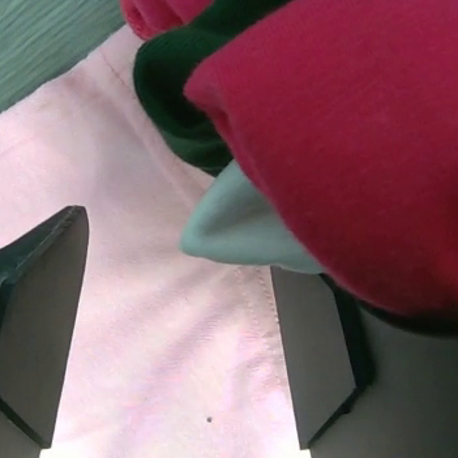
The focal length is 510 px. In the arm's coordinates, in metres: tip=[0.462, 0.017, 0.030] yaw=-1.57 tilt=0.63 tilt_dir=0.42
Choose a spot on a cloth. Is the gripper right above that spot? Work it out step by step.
Cloth: at (419, 129)
Going straight down, the gripper lands at: (188, 205)
Offset right in the image ≈ 0.052 m
Offset up in the image ≈ 0.048 m
Image right, in the arm's axes = (cos(yaw), sin(yaw)) = (cos(-1.57), sin(-1.57)) = (0.001, -1.000)
Image up, in the arm's axes = (-sin(yaw), cos(yaw)) = (1.000, 0.001)
Move = offset right × image right + offset up × image up = 0.052 × (0.001, -1.000) + 0.048 × (1.000, 0.001) = (0.048, -0.052) m
Goal = tip + move = (0.462, 0.017) + (0.048, -0.052) = (0.510, -0.035) m
Distance to move = √(0.048² + (-0.052)²) = 0.071 m
Lined up (within 0.02 m)? 0.071 ≥ 0.02, so no
